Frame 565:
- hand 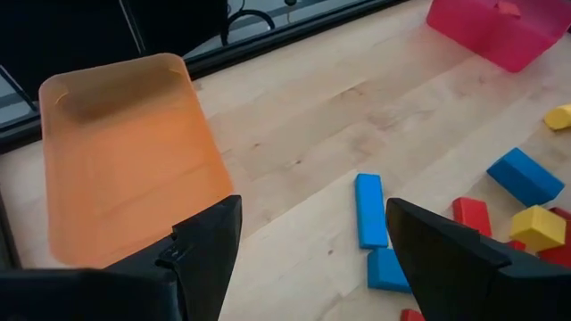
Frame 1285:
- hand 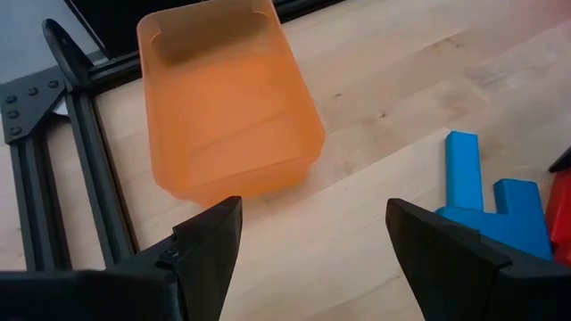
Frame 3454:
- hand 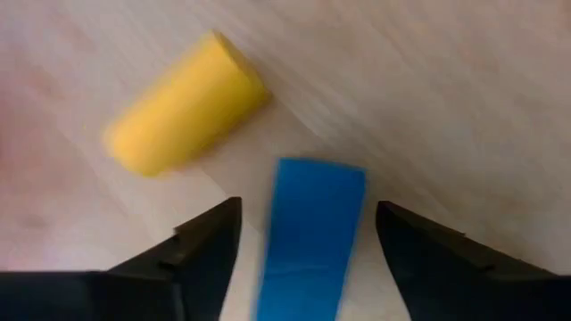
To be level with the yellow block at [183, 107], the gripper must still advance 11 mm.
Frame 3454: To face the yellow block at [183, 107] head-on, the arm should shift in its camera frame up.
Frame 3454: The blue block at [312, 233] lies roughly 16 mm from the fingertips.
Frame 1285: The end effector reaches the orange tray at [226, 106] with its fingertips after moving 75 mm to the left, 8 mm up and 209 mm forward.
